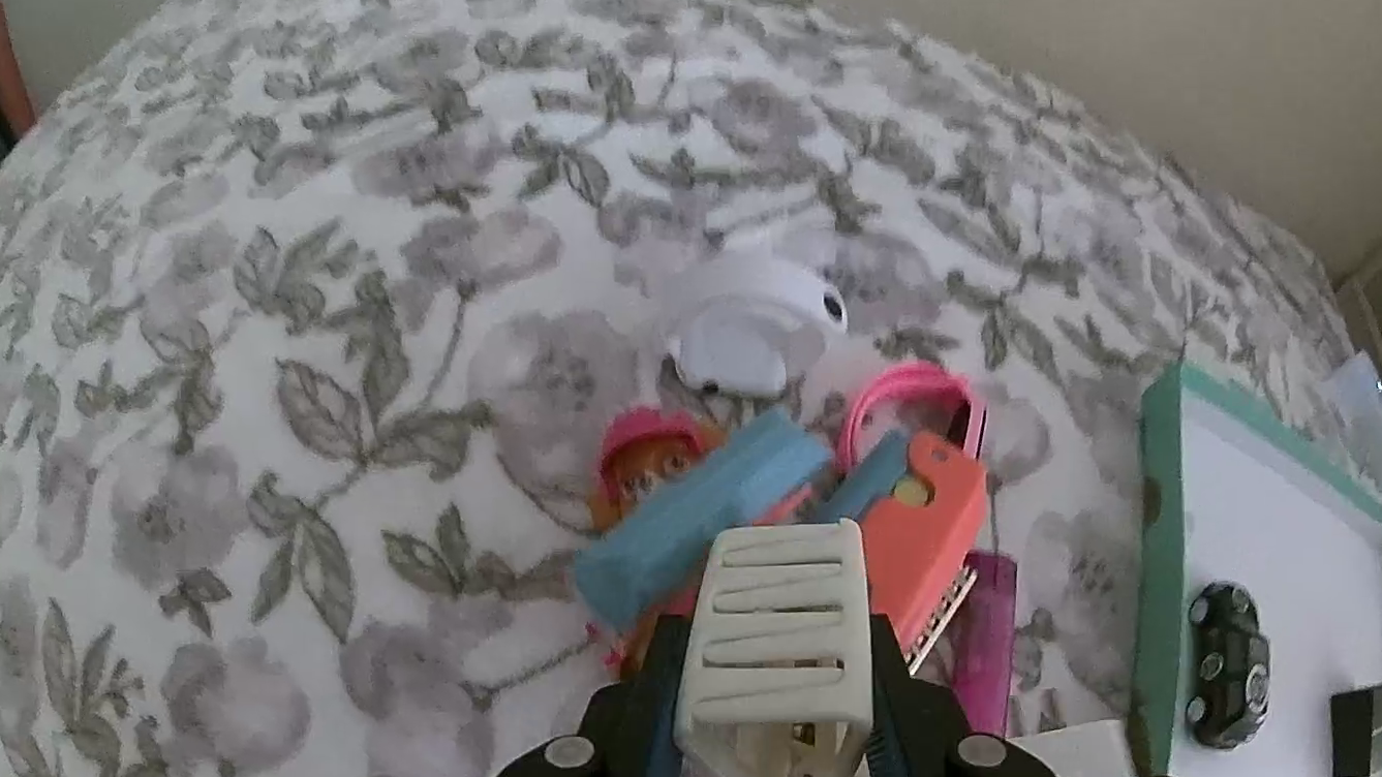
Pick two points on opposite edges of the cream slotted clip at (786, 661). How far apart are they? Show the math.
Real span ≈ 3.2 cm
Edge pixels: (687, 652), (871, 670)
Apparent span = √((871 - 687)² + (670 - 652)²) = 185 px
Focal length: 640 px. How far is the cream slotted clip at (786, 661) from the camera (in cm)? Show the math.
Depth = focal length × real span / apparent span = 640 × 3.2 / 185 = 11.1 cm
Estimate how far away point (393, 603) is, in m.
0.173
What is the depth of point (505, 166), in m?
0.253
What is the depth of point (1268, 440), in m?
0.269
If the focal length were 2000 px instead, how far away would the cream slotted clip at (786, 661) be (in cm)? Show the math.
Depth = focal length × real span / apparent span = 2000 × 3.2 / 185 = 34.6 cm
